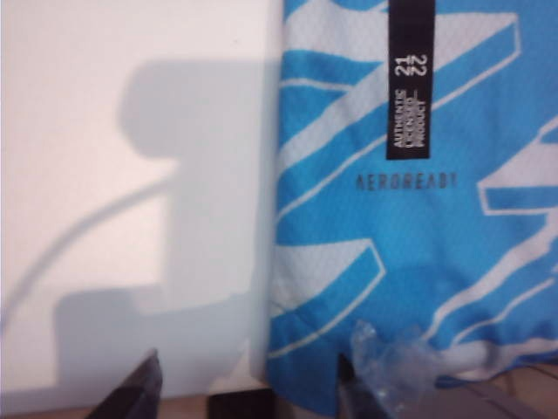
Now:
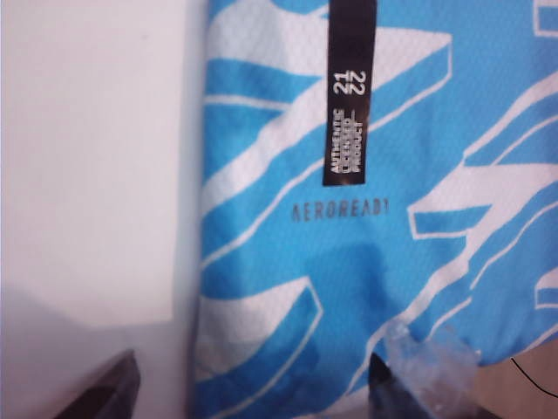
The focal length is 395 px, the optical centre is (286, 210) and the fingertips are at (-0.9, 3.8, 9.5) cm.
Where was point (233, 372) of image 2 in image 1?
[300, 309]
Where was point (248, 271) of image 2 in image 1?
[312, 223]
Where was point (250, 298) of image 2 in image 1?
[314, 246]
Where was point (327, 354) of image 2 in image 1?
[389, 312]
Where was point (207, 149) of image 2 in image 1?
[281, 123]
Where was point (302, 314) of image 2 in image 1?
[364, 270]
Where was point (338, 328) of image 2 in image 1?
[402, 291]
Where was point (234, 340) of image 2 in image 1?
[302, 282]
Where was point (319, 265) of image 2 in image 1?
[383, 231]
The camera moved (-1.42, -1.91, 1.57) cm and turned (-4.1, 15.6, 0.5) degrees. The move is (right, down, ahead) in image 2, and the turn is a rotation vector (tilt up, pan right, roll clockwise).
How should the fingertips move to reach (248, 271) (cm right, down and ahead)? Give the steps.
Match in image 1: (312, 223)
Lens distortion: small
Without the rotation = (312, 223) rotated by (4.1, -15.6, -0.5) degrees = (203, 195)
Disparity in y = 195 - 271 = -76 px
Pixels from centre = 195 - 210 = -15 px
Depth = (focal length * move down - pixels from centre * move ahead) / disparity = (395 * (-1.91) - (-15) * 1.57) / (-76) = (-754.45 - (-23.55)) / (-76) = -730.9 / (-76) = 9.6 cm
Right of the camera = (x - centre x) * depth / focal length = (248 - 286) * 9.6 / 395 = -0.9 cm
Down from the camera = (y - centre y) * depth / focal length = (271 - 210) * 9.6 / 395 = 1.5 cm
From the fingertips = (right, down, depth) - fingertips = (-0.9, 1.5, 9.6) - (-0.9, 3.8, 9.5) = (0.0, -2.3, 0.1) cm
If I closed now, would that point be between the fingertips? no
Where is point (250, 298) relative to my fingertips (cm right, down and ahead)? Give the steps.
Match in image 1: (314, 246)
Lens distortion: small
Without the rotation = (314, 246) rotated by (4.1, -15.6, -0.5) degrees = (206, 218)
Disparity in y = 218 - 298 = -80 px
Pixels from centre = 218 - 210 = 8 px
Depth = (focal length * move down - pixels from centre * move ahead) / disparity = (395 * (-1.91) - 8 * 1.57) / (-80) = (-754.45 - 12.56) / (-80) = -767.01 / (-80) = 9.6 cm
Right of the camera = (x - centre x) * depth / focal length = (250 - 286) * 9.6 / 395 = -0.9 cm
Down from the camera = (y - centre y) * depth / focal length = (298 - 210) * 9.6 / 395 = 2.1 cm
From the fingertips = (right, down, depth) - fingertips = (-0.9, 2.1, 9.6) - (-0.9, 3.8, 9.5) = (0.0, -1.7, 0.1) cm
If I closed now, would that point be between the fingertips? maybe
